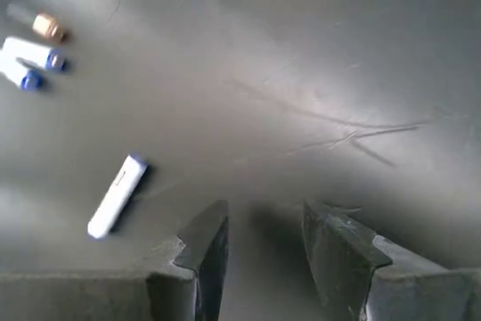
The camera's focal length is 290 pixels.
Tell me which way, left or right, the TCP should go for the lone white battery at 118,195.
left
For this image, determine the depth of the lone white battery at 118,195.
0.138 metres
